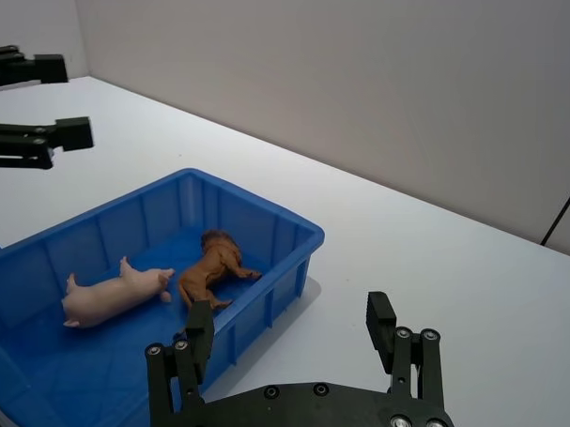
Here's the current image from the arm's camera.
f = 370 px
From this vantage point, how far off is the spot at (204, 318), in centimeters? roughly 16.0 cm
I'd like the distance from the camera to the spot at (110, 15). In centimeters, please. roughly 72.5 cm
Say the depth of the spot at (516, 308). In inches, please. roughly 14.7 in
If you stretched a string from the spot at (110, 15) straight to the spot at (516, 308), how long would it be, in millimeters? roughly 839 mm
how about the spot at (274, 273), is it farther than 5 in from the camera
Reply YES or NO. YES
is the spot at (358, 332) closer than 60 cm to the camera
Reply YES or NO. YES
